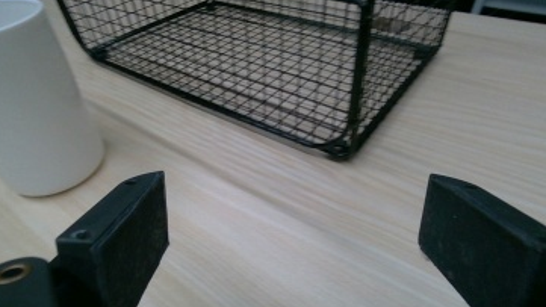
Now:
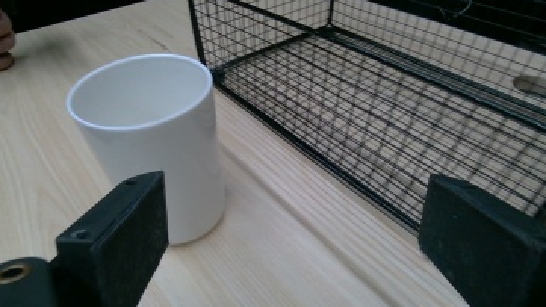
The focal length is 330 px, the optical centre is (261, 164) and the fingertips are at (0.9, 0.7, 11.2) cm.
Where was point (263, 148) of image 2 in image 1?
[146, 105]
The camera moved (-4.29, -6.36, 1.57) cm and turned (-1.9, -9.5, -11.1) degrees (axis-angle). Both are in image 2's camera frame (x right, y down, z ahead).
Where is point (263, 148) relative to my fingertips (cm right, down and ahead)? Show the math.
Match in image 1: (146, 105)
Lens distortion: small
Without the rotation = (146, 105) rotated by (1.9, 9.5, 11.1) degrees = (217, 81)
Parallax in y = 81 - 148 = -67 px
Pixels from centre = 81 - 164 = -83 px
Depth = (focal length × move down - pixels from centre × move ahead) / parallax = (330 × (-6.36) - (-83) × 1.57) / (-67) = (-2098.8 - (-130.31)) / (-67) = -1968.49 / (-67) = 29.4 cm
Right of the camera = (x - centre x) × depth / focal length = (263 - 261) × 29.4 / 330 = 0.2 cm
Down from the camera = (y - centre y) × depth / focal length = (148 - 164) × 29.4 / 330 = -1.4 cm
From the fingertips = (right, down, depth) - fingertips = (0.2, -1.4, 29.4) - (0.9, 0.7, 11.2) = (-0.7, -2.1, 18.2) cm
Between the fingers? no
